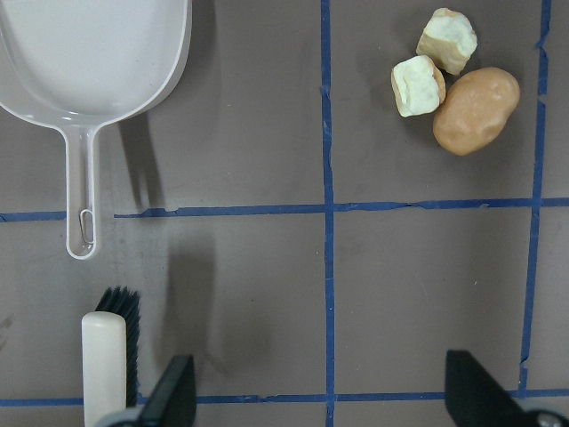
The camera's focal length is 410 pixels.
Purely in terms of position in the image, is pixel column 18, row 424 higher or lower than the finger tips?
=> In the image, pixel column 18, row 424 appears lower than the finger tips.
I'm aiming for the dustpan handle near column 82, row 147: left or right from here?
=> Left.
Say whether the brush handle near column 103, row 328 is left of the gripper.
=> yep
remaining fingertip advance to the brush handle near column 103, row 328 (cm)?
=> Approx. 21.3 cm.
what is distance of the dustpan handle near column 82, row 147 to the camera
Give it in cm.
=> The dustpan handle near column 82, row 147 sits about 41.0 cm away.
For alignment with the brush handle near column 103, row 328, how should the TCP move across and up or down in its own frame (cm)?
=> Go 18.1 cm left and 7.2 cm down.
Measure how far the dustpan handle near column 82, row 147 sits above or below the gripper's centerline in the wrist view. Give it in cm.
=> The dustpan handle near column 82, row 147 is 9.5 cm up.
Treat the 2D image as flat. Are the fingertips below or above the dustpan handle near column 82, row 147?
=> The fingertips appear below the dustpan handle near column 82, row 147 in the 2D image.
